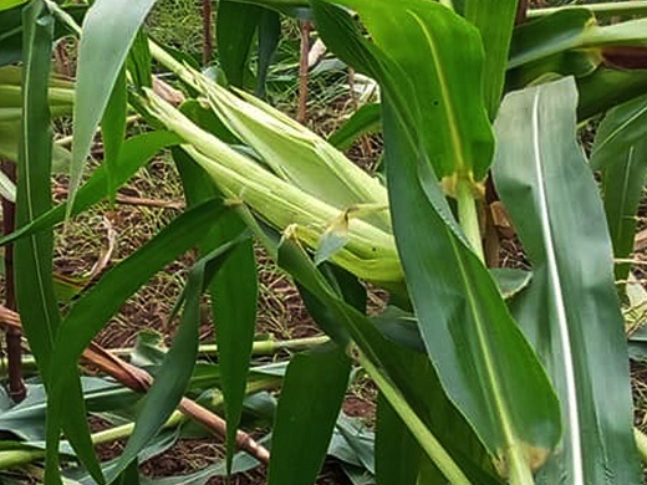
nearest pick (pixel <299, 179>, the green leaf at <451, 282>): The green leaf at <451, 282>
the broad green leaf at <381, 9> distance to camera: 4.0 ft
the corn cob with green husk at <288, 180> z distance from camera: 4.6 ft
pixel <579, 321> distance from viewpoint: 4.0 ft
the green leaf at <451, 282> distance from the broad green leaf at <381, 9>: 0.6 ft
